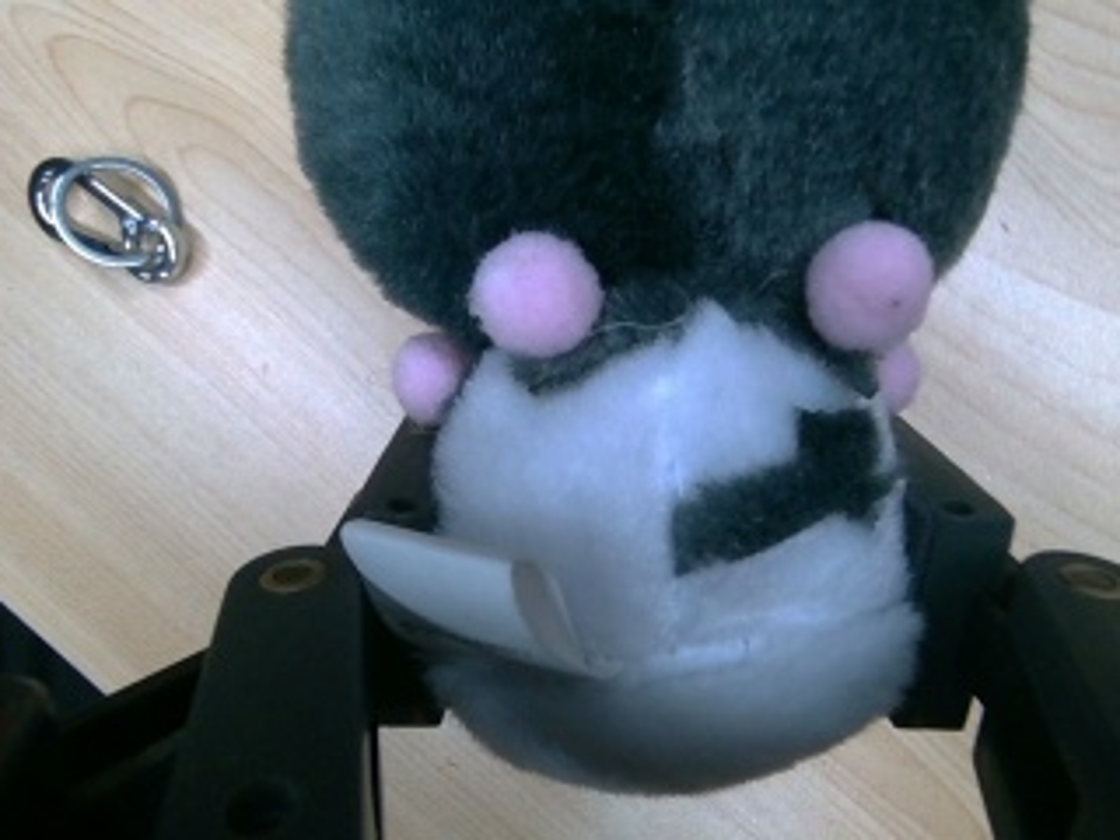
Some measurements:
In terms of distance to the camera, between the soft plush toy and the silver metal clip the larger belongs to the silver metal clip.
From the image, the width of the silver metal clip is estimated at 3cm.
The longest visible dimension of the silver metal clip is 5cm.
